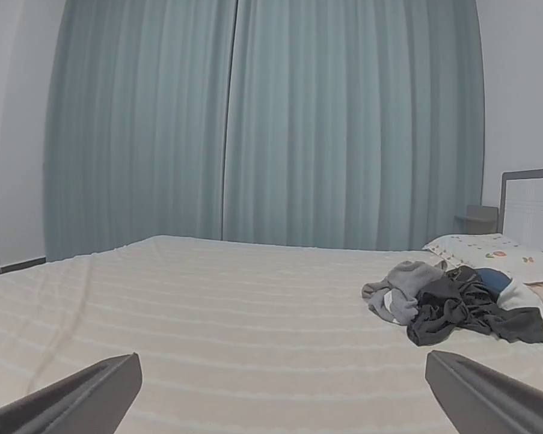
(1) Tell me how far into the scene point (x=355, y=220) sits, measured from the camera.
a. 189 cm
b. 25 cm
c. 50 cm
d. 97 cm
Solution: a
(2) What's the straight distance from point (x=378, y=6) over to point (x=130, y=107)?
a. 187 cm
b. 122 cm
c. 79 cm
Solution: a
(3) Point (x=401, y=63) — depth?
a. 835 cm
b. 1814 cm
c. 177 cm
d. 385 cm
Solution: c
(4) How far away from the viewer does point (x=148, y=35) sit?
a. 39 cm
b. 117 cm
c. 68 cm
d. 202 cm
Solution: d
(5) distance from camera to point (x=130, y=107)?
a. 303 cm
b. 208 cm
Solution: b
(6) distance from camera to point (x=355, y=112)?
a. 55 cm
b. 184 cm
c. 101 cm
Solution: b
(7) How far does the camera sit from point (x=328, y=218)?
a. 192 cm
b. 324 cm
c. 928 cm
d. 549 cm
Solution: a
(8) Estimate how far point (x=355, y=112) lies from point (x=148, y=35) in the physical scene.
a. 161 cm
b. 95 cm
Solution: a
